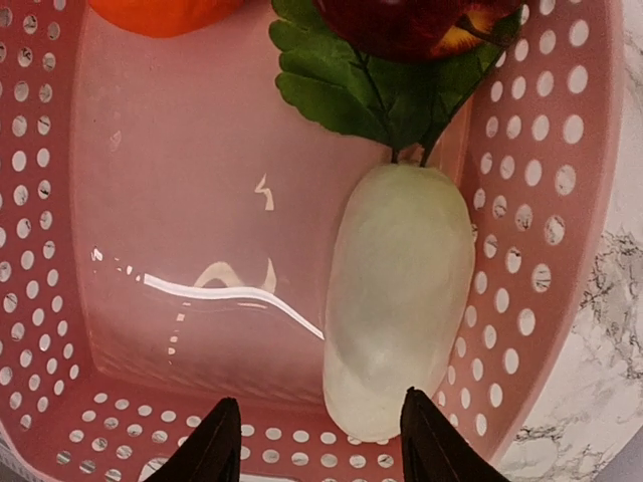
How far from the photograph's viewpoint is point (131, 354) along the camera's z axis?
0.175 metres

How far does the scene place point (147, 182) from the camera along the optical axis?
0.147 m

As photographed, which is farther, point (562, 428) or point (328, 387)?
point (562, 428)

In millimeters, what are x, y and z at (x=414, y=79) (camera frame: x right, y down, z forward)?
(38, -59, 116)

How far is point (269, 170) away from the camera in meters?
0.145

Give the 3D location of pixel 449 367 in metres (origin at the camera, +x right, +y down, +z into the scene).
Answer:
(0.060, 0.056, 0.137)

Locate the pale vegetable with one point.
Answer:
[399, 302]

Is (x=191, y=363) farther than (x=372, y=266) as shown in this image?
Yes

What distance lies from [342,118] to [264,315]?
0.320ft

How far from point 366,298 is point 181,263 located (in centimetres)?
9.3

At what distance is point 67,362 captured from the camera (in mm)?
149

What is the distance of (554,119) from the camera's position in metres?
0.083

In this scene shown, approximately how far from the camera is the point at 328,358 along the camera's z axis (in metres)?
0.131

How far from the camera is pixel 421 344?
0.112 meters

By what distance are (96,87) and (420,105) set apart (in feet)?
0.481

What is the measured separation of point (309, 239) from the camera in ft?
0.503

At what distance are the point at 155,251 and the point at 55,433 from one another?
11.5 centimetres

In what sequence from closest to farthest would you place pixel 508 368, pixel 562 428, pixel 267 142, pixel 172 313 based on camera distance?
1. pixel 508 368
2. pixel 267 142
3. pixel 172 313
4. pixel 562 428
